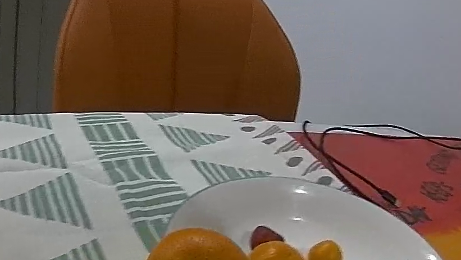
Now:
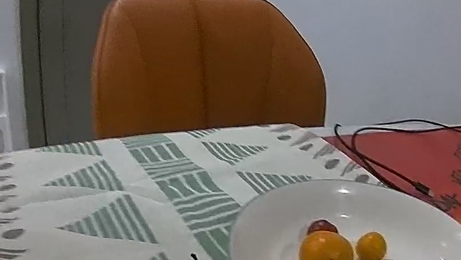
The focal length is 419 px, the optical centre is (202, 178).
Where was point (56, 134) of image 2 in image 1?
[25, 104]
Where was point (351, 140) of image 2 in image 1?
[320, 139]
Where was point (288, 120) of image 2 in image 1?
[256, 111]
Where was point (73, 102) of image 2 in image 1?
[46, 74]
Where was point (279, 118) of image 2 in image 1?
[248, 108]
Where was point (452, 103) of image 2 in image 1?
[430, 113]
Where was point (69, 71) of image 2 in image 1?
[45, 42]
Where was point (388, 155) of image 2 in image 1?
[356, 158]
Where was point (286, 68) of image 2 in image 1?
[261, 58]
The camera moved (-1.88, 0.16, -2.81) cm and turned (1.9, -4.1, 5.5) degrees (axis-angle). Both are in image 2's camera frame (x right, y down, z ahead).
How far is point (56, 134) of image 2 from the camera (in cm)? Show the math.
Same point in image 1: (25, 104)
Lens distortion: too large to triangulate
Depth by eye ≈ 165.8 cm
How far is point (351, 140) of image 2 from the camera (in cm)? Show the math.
Same point in image 1: (320, 139)
Lens distortion: too large to triangulate
Depth by eye ≈ 55.1 cm
